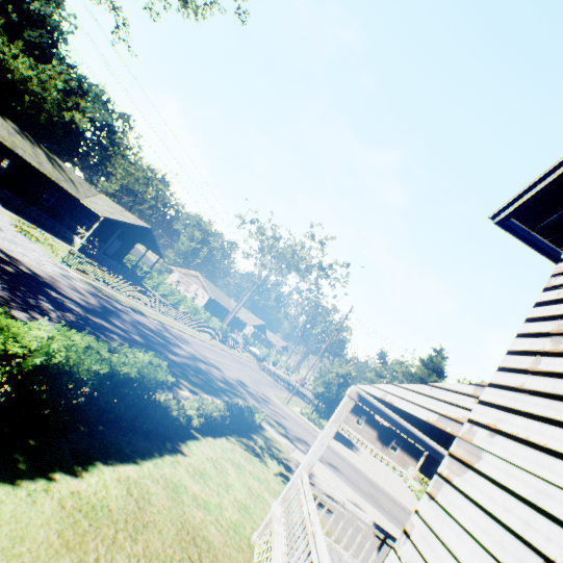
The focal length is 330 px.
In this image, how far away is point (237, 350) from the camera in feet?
168

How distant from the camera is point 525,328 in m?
3.95

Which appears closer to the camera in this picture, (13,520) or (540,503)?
(540,503)

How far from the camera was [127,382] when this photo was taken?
7.88 metres

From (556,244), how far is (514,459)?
395cm

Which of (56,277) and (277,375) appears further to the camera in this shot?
(277,375)

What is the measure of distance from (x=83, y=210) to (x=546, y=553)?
44.6m

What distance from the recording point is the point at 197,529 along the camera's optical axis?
6.90m

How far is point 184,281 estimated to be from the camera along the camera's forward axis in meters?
63.7

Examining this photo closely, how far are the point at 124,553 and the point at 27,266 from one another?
16.2 meters

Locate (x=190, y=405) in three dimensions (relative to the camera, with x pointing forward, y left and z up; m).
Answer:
(11.17, 3.07, -4.22)

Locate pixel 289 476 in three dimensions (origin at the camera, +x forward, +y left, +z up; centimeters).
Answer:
(1388, -34, -827)

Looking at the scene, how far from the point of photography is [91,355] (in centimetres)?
717

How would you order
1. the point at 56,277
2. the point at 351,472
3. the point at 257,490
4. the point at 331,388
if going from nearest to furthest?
1. the point at 257,490
2. the point at 56,277
3. the point at 351,472
4. the point at 331,388

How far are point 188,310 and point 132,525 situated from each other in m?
42.8

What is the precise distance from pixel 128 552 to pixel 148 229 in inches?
1539

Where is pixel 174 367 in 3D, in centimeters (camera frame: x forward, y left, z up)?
(1767, 573, -466)

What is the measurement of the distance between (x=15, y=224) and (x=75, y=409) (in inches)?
959

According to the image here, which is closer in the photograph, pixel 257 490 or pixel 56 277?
pixel 257 490

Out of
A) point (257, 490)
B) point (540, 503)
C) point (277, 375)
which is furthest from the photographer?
point (277, 375)

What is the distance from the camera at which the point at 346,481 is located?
64.2 ft

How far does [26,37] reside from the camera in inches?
2461

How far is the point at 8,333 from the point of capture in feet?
16.9
